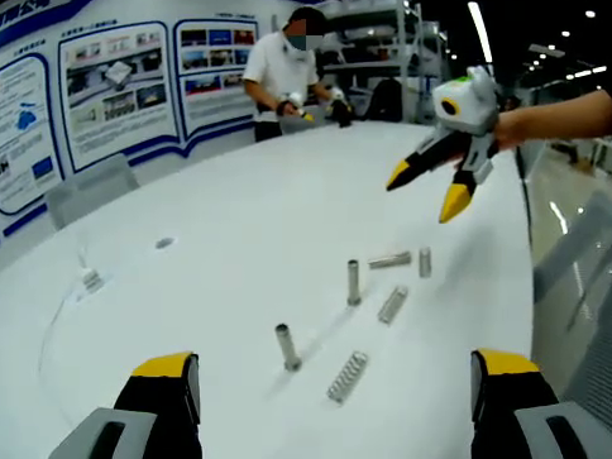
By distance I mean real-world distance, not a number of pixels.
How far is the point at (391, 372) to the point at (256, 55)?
About 1.53 m, straight-line.
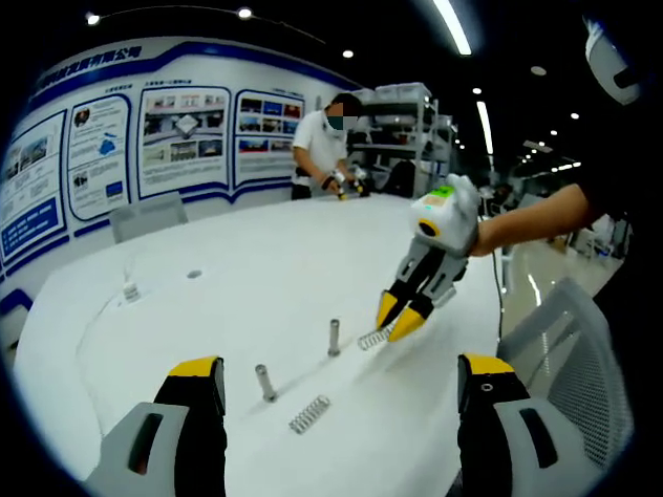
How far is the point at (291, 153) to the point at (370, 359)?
About 2.71 m, straight-line.
